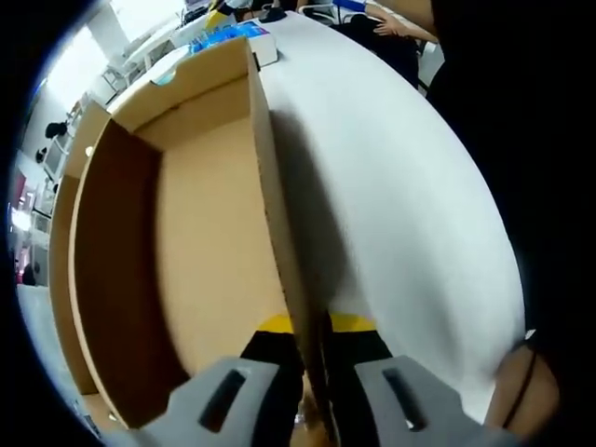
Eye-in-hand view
* **the spot at pixel column 421, row 141 z-depth:** 16.3cm
* **the spot at pixel column 451, row 170 distance to camera:** 15.3cm
* **closer one (the spot at pixel column 187, row 94, the spot at pixel column 429, row 158):** The spot at pixel column 187, row 94
* **the spot at pixel column 188, row 227 or the spot at pixel column 326, row 67 in front:** The spot at pixel column 188, row 227
* **the spot at pixel column 279, row 153 observed depth:** 16.4cm
* **est. distance the spot at pixel column 429, row 158 to the spot at pixel column 326, row 67:** 17.9cm
